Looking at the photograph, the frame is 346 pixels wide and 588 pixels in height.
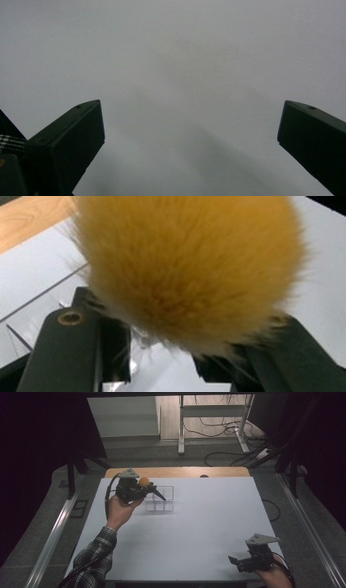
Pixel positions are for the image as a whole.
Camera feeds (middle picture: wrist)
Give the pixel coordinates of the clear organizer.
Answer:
[19,326]

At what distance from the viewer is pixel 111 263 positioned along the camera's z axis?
7.3 centimetres

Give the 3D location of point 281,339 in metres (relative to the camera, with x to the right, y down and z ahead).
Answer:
(0.026, 0.011, 0.080)

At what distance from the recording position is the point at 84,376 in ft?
0.204

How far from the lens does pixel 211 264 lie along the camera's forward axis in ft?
0.234

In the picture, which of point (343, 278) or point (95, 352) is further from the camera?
point (343, 278)

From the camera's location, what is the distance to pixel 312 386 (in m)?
0.065

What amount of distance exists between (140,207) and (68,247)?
337mm

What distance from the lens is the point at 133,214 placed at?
0.236ft

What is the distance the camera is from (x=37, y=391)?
5.7 centimetres

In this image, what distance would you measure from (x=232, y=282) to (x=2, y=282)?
12.75 inches

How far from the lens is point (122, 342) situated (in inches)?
3.45

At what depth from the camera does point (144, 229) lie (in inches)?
2.80

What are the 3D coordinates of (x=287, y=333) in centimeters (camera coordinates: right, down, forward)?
(2.8, 1.0, 8.3)

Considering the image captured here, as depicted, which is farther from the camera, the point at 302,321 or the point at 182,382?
the point at 302,321

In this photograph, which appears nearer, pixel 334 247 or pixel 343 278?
pixel 343 278

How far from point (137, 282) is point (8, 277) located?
31.5 cm

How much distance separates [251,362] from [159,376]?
9.17 inches
